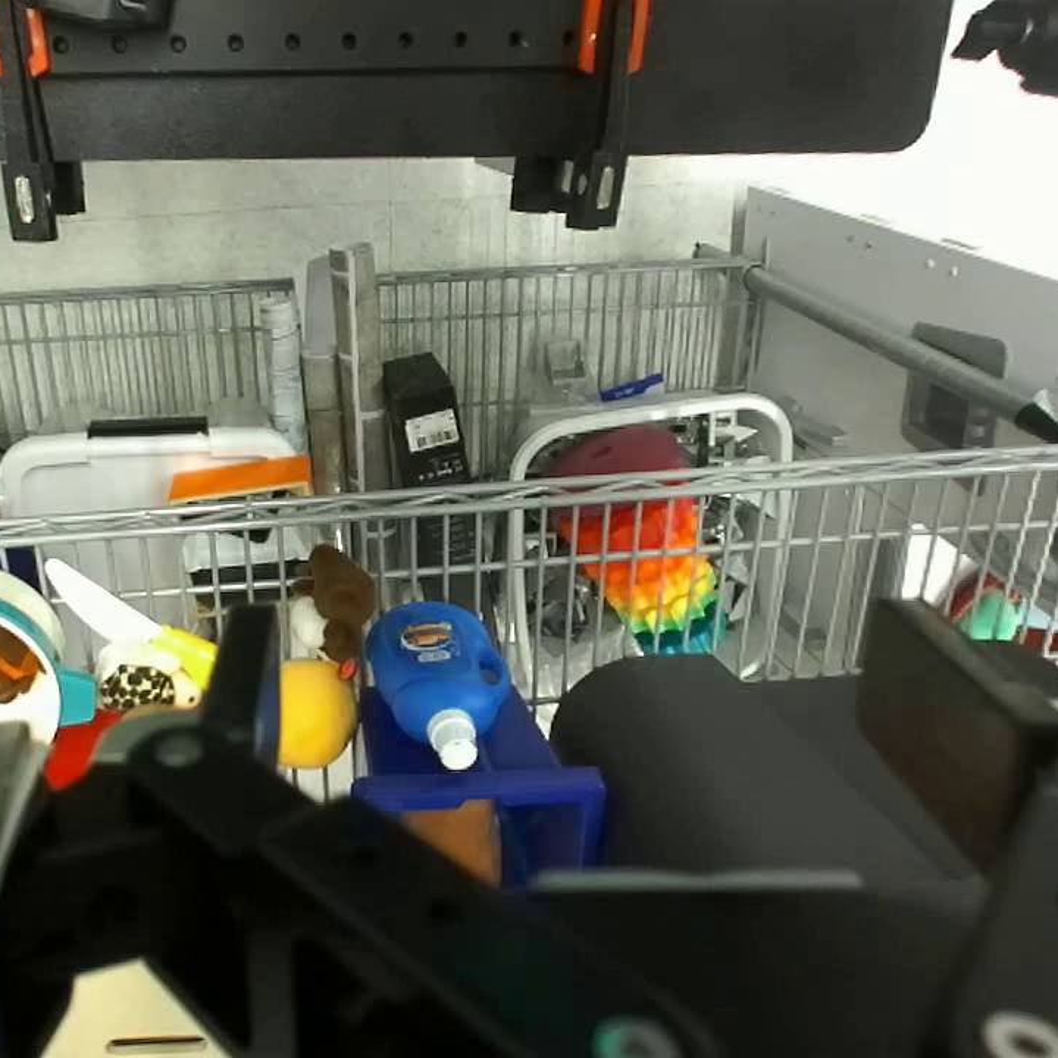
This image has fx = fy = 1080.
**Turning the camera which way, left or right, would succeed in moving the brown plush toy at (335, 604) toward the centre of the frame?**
left

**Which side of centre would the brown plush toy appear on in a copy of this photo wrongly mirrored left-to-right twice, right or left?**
left

